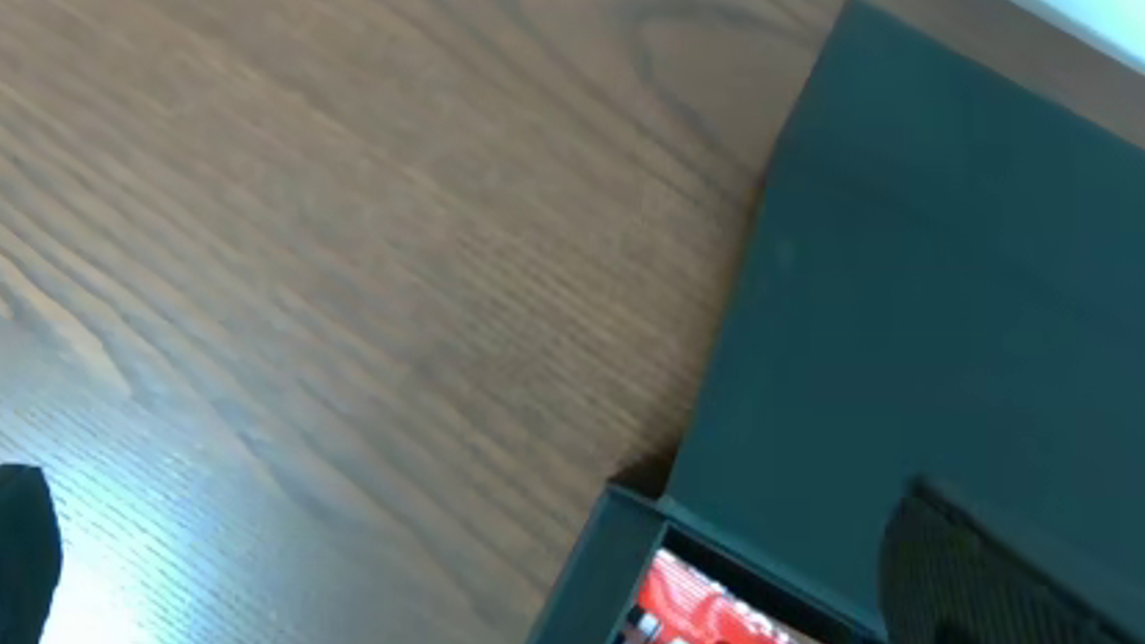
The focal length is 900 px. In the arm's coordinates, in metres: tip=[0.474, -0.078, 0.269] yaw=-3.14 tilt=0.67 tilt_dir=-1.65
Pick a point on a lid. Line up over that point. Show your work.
Lid: at (983, 310)
Spot straight below the gripper: (415, 425)
Gap right in the image ≈ 0.231 m
Gap up in the image ≈ 0.049 m
Image right, in the arm's axes = (cos(yaw), sin(yaw)) = (cos(-3.14), sin(-3.14)) = (-1.000, -0.002)
Image up, in the arm's axes = (-sin(yaw), cos(yaw)) = (0.002, -1.000)
Move = gap right × image right + gap up × image up = 0.231 × (-1.000, -0.002) + 0.049 × (0.002, -1.000) = (-0.231, -0.049) m
Goal = tip + move = (0.474, -0.078) + (-0.231, -0.049) = (0.243, -0.127) m
Distance to move = √((-0.231)² + (-0.049)²) = 0.236 m
Lined up before moving (within 0.02 m)? 0.236 ≥ 0.02, so no
